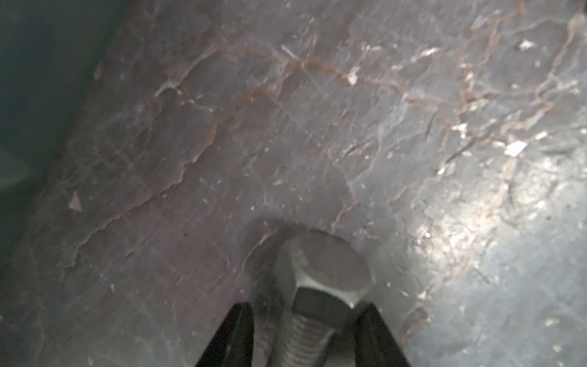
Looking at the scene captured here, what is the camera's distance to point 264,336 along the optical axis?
10.9 cm

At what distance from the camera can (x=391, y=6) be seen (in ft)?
0.263

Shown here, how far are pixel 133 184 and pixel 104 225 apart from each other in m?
0.017

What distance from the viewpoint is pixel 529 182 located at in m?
0.086

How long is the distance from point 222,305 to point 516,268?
0.090 meters

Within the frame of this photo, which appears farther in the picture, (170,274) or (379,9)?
(170,274)

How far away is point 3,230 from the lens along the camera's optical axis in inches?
3.92

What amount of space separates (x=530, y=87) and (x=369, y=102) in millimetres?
43

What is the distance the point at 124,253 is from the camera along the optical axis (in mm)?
109

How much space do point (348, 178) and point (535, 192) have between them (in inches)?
2.04

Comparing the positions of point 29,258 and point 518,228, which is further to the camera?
point 29,258

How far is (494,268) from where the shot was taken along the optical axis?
0.093 meters

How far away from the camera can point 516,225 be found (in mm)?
89

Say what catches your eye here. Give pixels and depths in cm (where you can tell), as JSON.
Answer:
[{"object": "grey marbled bench", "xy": [331, 93], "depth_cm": 8.8}, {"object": "silver hex-head screw", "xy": [312, 311]}]

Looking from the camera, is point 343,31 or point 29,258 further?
point 29,258

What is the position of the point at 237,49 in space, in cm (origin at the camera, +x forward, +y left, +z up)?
(8.8, 1.6, 3.7)

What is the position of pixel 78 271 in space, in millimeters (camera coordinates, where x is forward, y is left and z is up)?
(113, 73, -27)

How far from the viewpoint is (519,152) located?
8.5 centimetres
